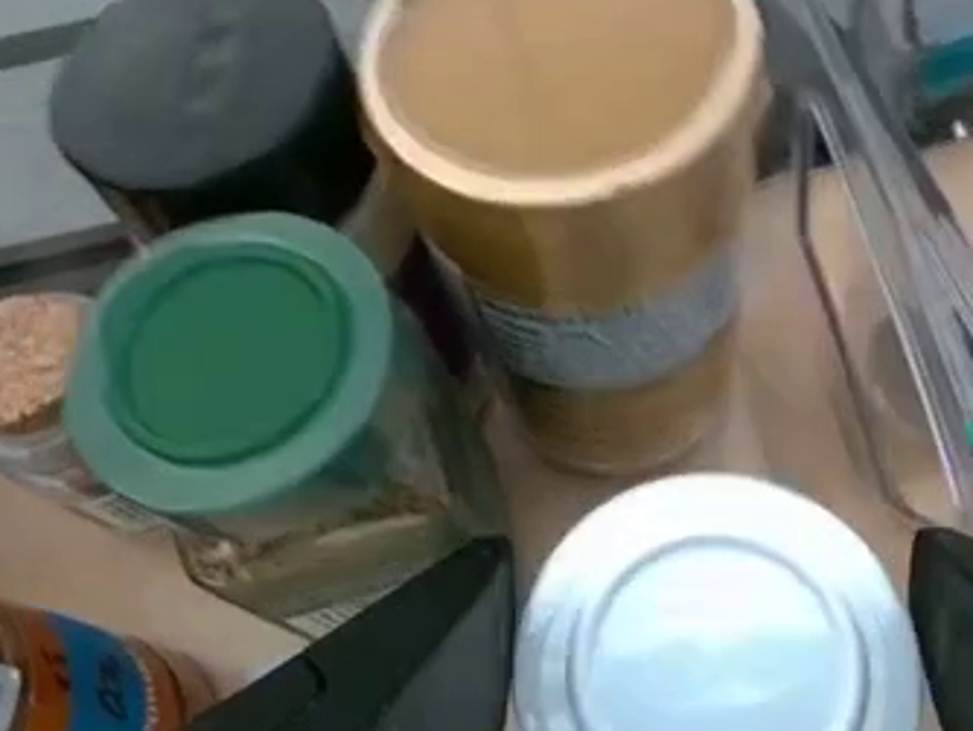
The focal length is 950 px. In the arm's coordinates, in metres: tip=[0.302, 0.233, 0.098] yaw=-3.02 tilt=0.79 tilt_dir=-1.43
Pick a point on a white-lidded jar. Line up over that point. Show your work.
White-lidded jar: pixel (715, 656)
Where the gripper would land: (706, 561)
Offset right in the picture ≈ 0.001 m
Offset up in the picture ≈ -0.011 m
Picture right, in the arm's axes = (cos(yaw), sin(yaw)) = (cos(-3.02), sin(-3.02)) = (-0.993, -0.121)
Picture up, in the arm's axes = (-sin(yaw), cos(yaw)) = (0.121, -0.993)
Move = offset right × picture right + offset up × picture up = 0.001 × (-0.993, -0.121) + (-0.011) × (0.121, -0.993) = (-0.002, 0.011) m
Target = tip + move = (0.302, 0.233) + (-0.002, 0.011) = (0.300, 0.244) m
Distance to move = √((-0.002)² + 0.011²) = 0.011 m
Lined up to begin with (within 0.02 m)? 0.011 < 0.02, so yes
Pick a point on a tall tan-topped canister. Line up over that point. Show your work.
Tall tan-topped canister: pixel (560, 80)
Where the gripper would land: (706, 561)
Offset right in the picture ≈ -0.018 m
Offset up in the picture ≈ 0.067 m
Picture right, in the arm's axes = (cos(yaw), sin(yaw)) = (cos(-3.02), sin(-3.02)) = (-0.993, -0.121)
Picture up, in the arm's axes = (-sin(yaw), cos(yaw)) = (0.121, -0.993)
Move = offset right × picture right + offset up × picture up = -0.018 × (-0.993, -0.121) + 0.067 × (0.121, -0.993) = (0.026, -0.064) m
Target = tip + move = (0.302, 0.233) + (0.026, -0.064) = (0.328, 0.169) m
Distance to move = √(0.026² + (-0.064)²) = 0.069 m
Lined up to begin with (within 0.02 m)? 0.069 ≥ 0.02, so no
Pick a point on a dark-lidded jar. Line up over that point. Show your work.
Dark-lidded jar: pixel (208, 68)
Where the gripper would land: (706, 561)
Offset right in the picture ≈ -0.070 m
Offset up in the picture ≈ 0.073 m
Picture right, in the arm's axes = (cos(yaw), sin(yaw)) = (cos(-3.02), sin(-3.02)) = (-0.993, -0.121)
Picture up, in the arm's axes = (-sin(yaw), cos(yaw)) = (0.121, -0.993)
Move = offset right × picture right + offset up × picture up = -0.070 × (-0.993, -0.121) + 0.073 × (0.121, -0.993) = (0.078, -0.064) m
Target = tip + move = (0.302, 0.233) + (0.078, -0.064) = (0.380, 0.169) m
Distance to move = √(0.078² + (-0.064)²) = 0.101 m
Lined up to begin with (within 0.02 m)? 0.101 ≥ 0.02, so no
